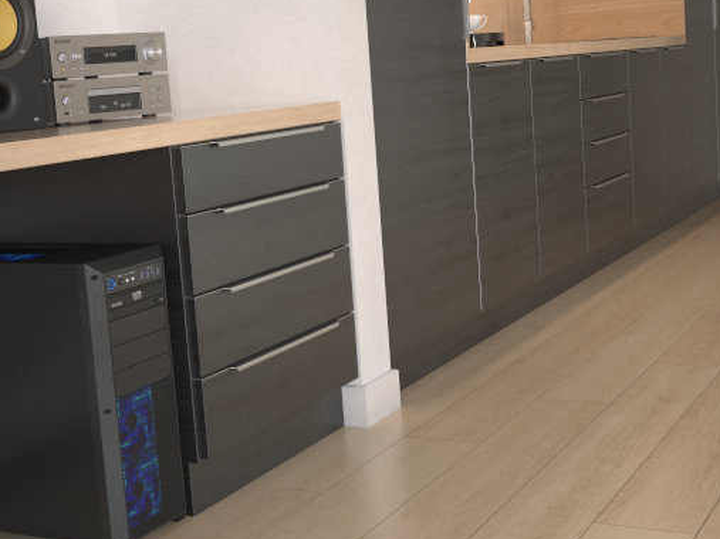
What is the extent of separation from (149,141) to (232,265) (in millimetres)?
344

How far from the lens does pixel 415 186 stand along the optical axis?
10.4ft

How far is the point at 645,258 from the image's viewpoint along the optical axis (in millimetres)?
4908

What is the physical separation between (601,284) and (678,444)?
1.85 m

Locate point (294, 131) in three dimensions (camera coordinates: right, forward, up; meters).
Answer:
(-0.14, 2.60, 0.29)

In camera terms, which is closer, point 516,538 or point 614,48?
point 516,538

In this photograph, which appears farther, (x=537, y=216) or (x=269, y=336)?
(x=537, y=216)

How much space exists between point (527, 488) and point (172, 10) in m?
1.39

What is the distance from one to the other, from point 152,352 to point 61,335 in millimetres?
172

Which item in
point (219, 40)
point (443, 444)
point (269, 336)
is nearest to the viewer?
point (269, 336)

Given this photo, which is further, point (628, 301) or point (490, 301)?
point (628, 301)

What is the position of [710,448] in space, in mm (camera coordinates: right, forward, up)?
(713, 2592, -364)

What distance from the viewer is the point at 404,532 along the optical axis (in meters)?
2.25

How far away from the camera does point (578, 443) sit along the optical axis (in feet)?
8.81

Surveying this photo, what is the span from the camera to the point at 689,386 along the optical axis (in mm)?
3065

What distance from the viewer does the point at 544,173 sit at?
4024 mm

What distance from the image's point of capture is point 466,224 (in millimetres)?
3455

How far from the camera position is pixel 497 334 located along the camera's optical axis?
3.78 m

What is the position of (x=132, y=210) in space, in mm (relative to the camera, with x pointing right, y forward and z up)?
(-423, 2334, 110)

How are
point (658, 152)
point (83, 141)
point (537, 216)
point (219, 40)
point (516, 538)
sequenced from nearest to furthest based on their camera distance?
point (83, 141), point (516, 538), point (219, 40), point (537, 216), point (658, 152)

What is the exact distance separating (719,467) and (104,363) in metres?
1.20

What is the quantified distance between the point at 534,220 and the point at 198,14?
144cm

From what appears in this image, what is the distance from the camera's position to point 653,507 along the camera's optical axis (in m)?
2.29
